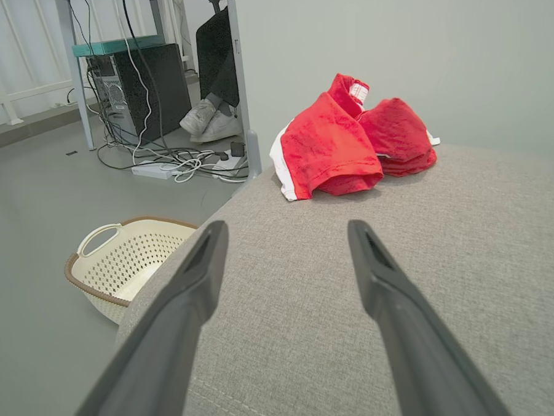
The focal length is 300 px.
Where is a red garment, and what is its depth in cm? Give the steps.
Location: (391, 124)
Edge pixels: (374, 149), (423, 125)
Span in the image = √((423 − 374)² + (149 − 125)²) = 55 px
Physical span ≈ 6.3 cm
Depth = focal length × physical span / span in the image = 300 × 6.3 / 55 = 34.4 cm
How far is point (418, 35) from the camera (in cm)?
64.7
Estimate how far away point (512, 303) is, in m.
0.213
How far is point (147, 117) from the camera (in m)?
1.591
